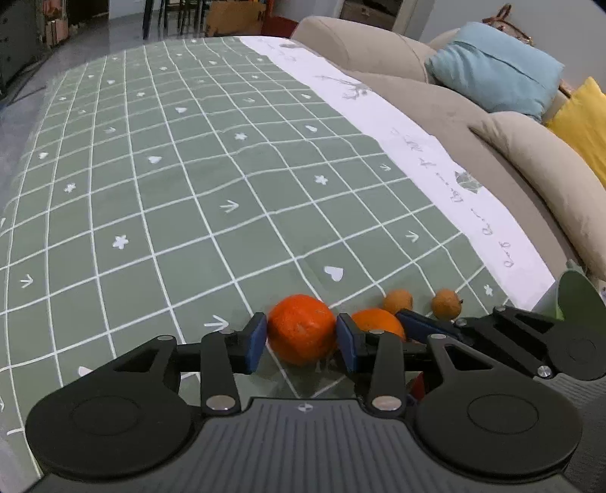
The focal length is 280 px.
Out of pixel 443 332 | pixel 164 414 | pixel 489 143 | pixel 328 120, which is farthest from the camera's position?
pixel 489 143

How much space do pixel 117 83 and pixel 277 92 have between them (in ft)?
0.921

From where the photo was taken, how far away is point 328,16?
1634 millimetres

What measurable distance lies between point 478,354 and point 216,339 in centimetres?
9.1

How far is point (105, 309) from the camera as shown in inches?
6.19

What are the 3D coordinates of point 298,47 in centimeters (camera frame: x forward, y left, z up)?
(58.8, 1.6, 52.8)

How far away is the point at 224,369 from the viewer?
76mm

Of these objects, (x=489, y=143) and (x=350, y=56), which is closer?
(x=489, y=143)

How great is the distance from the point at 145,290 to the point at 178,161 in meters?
0.142

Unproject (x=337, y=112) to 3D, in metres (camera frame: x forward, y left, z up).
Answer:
(0.384, -0.049, 0.211)

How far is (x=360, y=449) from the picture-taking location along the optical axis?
4.6cm

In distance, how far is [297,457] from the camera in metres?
0.044

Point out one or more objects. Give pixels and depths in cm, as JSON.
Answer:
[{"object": "beige sofa", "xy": [511, 144], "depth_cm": 42.4}, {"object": "green checked tablecloth", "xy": [227, 159], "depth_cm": 26.7}]

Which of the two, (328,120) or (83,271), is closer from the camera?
(83,271)

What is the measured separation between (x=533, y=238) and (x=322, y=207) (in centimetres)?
35.8

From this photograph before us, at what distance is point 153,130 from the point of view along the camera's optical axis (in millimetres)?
274

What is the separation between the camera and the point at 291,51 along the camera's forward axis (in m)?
0.553

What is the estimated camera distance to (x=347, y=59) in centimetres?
59.8
